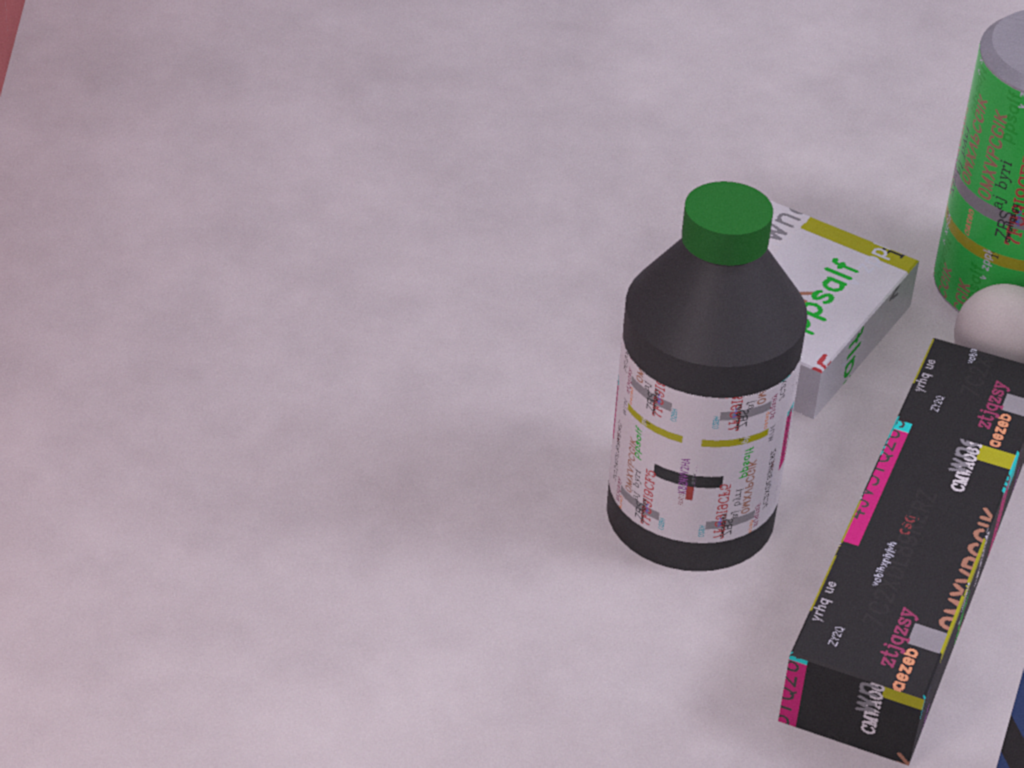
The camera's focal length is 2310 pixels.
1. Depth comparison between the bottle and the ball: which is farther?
The ball.
